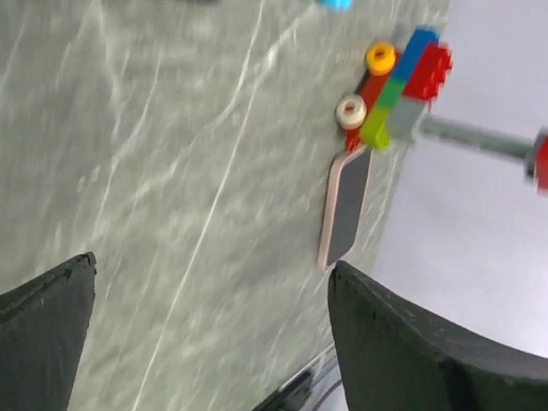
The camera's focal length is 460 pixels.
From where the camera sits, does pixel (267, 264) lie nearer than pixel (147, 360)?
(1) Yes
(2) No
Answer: (2)
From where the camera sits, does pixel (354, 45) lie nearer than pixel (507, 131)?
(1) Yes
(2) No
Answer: (1)
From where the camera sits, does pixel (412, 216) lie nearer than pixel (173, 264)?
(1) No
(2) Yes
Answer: (1)
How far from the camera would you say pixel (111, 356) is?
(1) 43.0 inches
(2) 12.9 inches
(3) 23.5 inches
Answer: (2)
